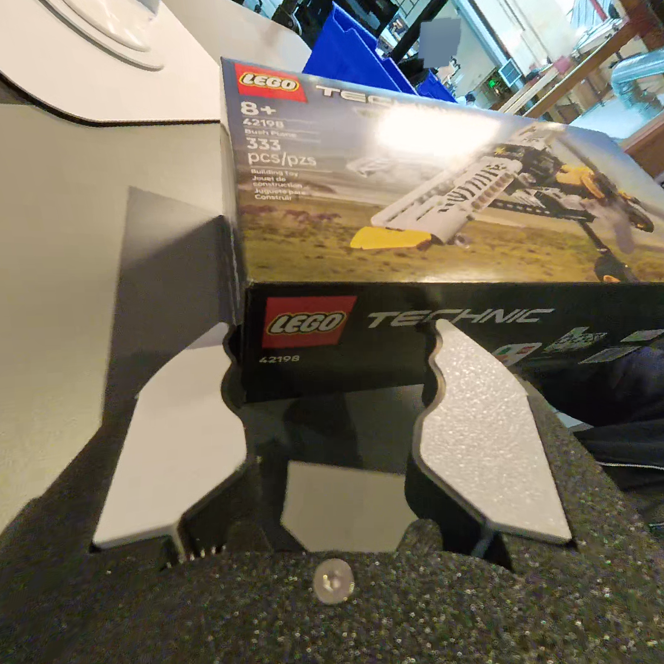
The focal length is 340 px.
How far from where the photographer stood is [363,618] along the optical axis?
0.145 ft

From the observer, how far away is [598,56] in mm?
4535

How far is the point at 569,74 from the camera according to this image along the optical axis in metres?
4.703

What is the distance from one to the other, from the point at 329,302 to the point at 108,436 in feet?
0.219

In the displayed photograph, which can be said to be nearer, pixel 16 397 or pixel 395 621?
pixel 395 621

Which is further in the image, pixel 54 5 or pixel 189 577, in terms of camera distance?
pixel 54 5

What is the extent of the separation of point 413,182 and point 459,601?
0.141 meters

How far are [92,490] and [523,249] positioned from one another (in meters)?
0.153

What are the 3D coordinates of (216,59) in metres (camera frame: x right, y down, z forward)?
(-0.118, -0.276, 0.365)

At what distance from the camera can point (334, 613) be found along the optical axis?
0.045 meters

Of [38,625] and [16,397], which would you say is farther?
[16,397]

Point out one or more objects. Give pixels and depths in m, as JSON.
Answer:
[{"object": "toy building-set box", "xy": [436, 204], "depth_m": 0.139}, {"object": "grey table", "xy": [15, 292], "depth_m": 0.131}]

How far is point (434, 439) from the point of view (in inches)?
2.95

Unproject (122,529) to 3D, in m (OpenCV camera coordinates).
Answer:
(-0.037, 0.035, 0.059)

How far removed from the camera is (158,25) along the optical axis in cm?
31.1

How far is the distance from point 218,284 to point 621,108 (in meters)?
6.977

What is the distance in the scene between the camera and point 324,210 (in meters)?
0.120

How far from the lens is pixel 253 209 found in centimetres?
11.1
